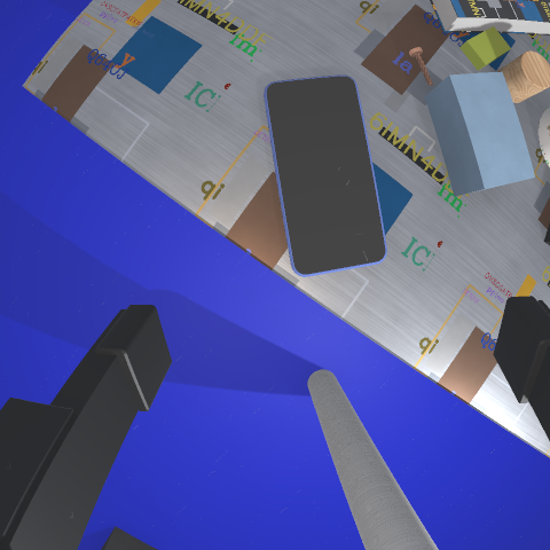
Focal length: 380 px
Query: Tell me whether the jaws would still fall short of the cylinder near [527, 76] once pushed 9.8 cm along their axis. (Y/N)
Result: Y
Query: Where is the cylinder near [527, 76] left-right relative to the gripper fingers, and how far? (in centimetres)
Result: right 17.2 cm
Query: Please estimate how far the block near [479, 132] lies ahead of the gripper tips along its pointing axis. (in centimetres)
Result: 19.9 cm
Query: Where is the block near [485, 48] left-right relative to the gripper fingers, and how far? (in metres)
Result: right 0.146 m
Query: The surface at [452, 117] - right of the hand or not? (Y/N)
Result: Y
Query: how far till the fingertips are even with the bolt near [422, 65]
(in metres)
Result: 0.259 m
